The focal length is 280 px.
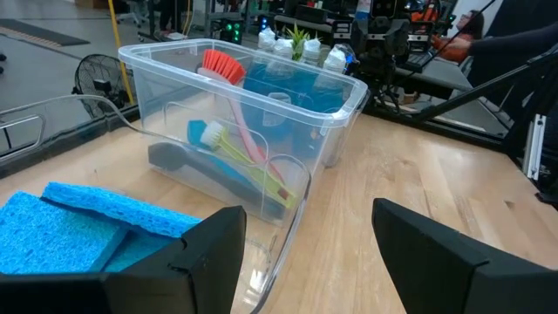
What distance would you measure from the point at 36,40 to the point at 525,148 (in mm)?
4572

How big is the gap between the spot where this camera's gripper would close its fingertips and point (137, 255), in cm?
16.8

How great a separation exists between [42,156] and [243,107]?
28.7 centimetres

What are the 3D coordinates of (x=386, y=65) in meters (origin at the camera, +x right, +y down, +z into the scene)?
(0.246, -0.219, 0.656)

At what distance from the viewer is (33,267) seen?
0.185 metres

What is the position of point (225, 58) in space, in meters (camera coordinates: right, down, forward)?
(-0.081, -0.145, 0.406)

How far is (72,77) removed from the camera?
2.724 meters

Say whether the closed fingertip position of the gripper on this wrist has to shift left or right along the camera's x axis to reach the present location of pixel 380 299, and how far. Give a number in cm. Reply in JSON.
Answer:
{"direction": "right", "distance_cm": 8.4}

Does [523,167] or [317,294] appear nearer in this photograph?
[317,294]

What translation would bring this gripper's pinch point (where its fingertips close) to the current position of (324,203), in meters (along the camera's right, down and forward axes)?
(0.048, 0.040, 0.270)

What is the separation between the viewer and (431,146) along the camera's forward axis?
0.630 metres

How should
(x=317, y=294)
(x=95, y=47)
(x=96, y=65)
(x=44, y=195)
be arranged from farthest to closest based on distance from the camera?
(x=95, y=47)
(x=96, y=65)
(x=317, y=294)
(x=44, y=195)

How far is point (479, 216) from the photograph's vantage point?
42.2cm

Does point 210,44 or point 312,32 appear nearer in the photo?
point 210,44

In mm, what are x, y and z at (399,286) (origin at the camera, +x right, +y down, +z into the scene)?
(37, 40, 88)

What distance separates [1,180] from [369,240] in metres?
0.419

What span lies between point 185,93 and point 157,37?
4.625 metres

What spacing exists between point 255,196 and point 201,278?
0.259 meters

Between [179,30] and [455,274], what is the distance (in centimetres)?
514.1

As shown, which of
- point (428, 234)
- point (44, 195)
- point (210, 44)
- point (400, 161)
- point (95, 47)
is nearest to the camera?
point (428, 234)

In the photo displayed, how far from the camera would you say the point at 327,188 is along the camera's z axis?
41.2 centimetres

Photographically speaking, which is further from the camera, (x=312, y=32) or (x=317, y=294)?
(x=312, y=32)

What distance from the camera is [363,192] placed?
1.377ft

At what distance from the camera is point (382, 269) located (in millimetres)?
300

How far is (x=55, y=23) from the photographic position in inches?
162.00

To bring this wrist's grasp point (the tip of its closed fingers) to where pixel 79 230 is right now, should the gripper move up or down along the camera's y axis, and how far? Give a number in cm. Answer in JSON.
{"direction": "down", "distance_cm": 3.3}

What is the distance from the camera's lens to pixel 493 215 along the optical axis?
432mm
